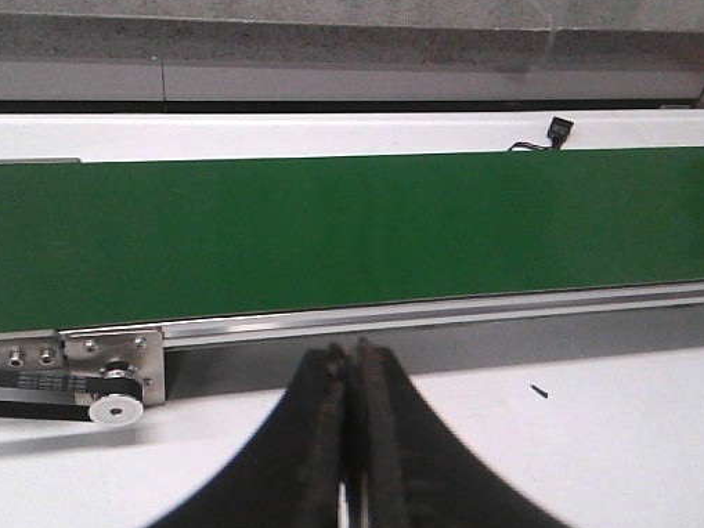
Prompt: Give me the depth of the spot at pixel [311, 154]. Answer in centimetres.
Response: about 62.0 cm

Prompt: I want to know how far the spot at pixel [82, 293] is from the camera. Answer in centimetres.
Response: about 37.8 cm

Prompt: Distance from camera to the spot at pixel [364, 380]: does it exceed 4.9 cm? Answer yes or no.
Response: yes

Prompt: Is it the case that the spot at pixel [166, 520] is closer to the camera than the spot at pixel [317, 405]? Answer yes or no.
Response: yes

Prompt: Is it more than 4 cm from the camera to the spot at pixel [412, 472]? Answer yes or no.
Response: yes

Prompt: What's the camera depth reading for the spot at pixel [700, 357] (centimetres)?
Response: about 49.3 cm

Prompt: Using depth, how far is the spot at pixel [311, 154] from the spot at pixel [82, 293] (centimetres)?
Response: about 29.2 cm

